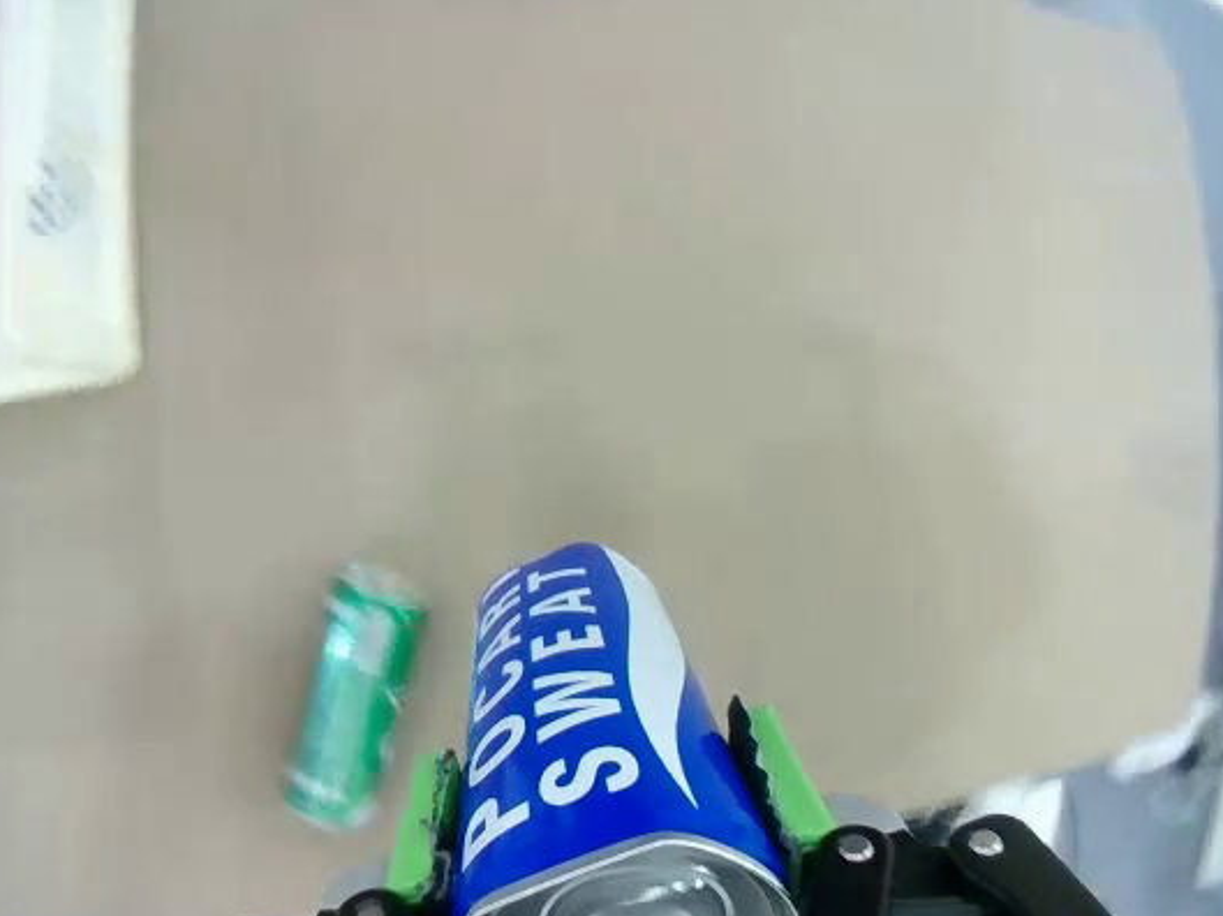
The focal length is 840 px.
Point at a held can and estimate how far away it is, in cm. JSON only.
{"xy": [354, 697], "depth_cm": 42.0}
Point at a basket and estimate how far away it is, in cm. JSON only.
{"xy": [47, 276], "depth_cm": 29.3}
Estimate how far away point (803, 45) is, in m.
0.446
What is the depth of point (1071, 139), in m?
0.488
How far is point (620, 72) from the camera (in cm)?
43.3
